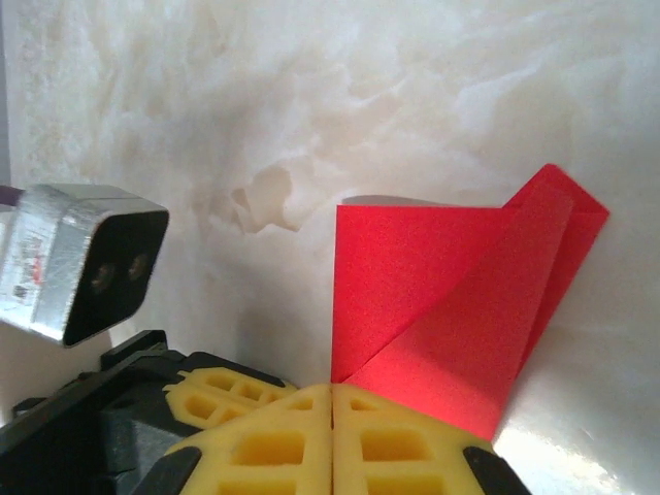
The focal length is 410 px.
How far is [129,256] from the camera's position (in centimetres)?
12.9

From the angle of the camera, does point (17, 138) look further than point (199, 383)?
Yes

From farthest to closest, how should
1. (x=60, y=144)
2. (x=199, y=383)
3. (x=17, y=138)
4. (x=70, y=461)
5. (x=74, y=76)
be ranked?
1. (x=17, y=138)
2. (x=60, y=144)
3. (x=74, y=76)
4. (x=199, y=383)
5. (x=70, y=461)

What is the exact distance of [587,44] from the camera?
9.1 cm

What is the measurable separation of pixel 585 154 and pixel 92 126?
32.8cm

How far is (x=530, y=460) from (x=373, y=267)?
0.220 ft

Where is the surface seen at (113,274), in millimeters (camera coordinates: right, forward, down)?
(-67, 124, 7)

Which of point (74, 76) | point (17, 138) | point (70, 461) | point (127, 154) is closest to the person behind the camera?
point (70, 461)

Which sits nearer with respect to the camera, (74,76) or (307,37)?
(307,37)

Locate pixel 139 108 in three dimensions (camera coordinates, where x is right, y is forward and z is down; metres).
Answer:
(-0.118, 0.248, -0.088)

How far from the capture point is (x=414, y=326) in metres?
0.120

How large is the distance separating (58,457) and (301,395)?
0.078 meters

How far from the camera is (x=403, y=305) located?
0.123m

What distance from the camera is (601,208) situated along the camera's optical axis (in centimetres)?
9.0

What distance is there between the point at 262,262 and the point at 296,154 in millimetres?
48

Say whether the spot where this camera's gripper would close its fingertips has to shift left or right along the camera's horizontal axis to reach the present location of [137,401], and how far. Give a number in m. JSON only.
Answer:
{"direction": "left", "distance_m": 0.062}

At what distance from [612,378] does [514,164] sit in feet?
0.181

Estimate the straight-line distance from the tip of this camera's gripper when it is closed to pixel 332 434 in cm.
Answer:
2.5

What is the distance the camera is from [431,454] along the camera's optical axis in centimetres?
6.4

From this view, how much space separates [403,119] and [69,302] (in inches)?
4.30

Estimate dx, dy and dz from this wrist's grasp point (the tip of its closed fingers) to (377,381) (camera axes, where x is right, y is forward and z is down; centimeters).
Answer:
(1.5, 3.7, 0.6)

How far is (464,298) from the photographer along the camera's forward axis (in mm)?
109

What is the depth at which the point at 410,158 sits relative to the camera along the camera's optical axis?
0.404 feet

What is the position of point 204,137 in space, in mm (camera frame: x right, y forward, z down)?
(-62, 200, -56)

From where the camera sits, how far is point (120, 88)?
0.267 m

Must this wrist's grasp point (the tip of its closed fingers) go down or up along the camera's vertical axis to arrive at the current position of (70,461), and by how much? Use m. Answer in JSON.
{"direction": "down", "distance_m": 0.024}

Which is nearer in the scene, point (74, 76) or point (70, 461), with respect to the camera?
point (70, 461)
